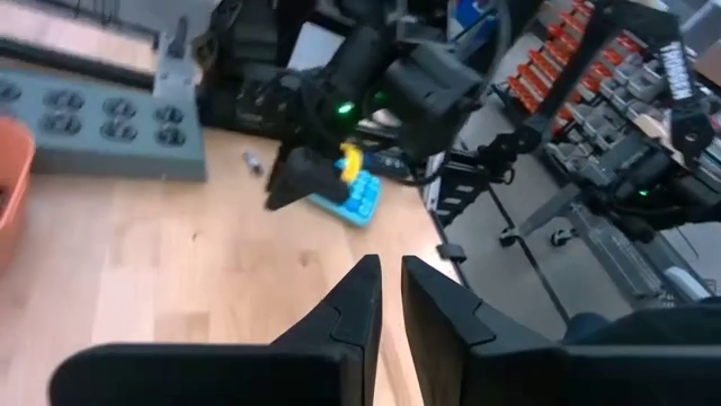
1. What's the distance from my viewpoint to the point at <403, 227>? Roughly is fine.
60 cm
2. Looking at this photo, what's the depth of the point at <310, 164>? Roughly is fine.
29 cm
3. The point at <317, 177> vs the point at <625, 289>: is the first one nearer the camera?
Yes
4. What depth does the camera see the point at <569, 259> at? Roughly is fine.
259 cm
